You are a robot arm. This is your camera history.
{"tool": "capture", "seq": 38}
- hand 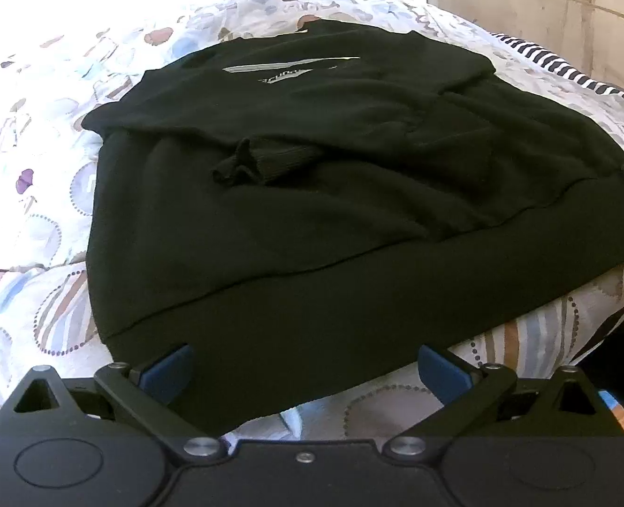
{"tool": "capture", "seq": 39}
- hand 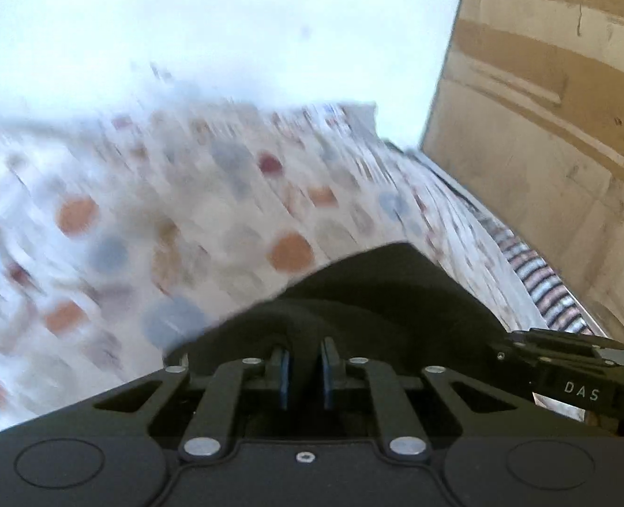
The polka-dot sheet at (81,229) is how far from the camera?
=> Roughly 14.5 inches from the viewpoint.
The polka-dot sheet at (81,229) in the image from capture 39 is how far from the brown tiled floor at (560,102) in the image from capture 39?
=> Estimated: 47.1 inches.
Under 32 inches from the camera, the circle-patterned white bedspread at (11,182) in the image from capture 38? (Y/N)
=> Y.
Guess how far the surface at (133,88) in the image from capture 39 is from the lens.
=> I'd estimate 41.6 inches.
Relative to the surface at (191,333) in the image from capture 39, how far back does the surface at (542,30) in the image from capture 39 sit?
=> 17.0 inches, approximately.
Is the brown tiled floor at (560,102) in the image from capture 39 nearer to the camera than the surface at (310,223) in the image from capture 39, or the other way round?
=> It's the surface at (310,223) in the image from capture 39.
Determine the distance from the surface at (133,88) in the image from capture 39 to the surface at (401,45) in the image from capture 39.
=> About 41.0 inches, straight-line.
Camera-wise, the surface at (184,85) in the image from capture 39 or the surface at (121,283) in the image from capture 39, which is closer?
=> The nearer one is the surface at (121,283) in the image from capture 39.
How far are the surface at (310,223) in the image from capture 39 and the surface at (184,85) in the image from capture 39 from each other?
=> ~37.7 inches
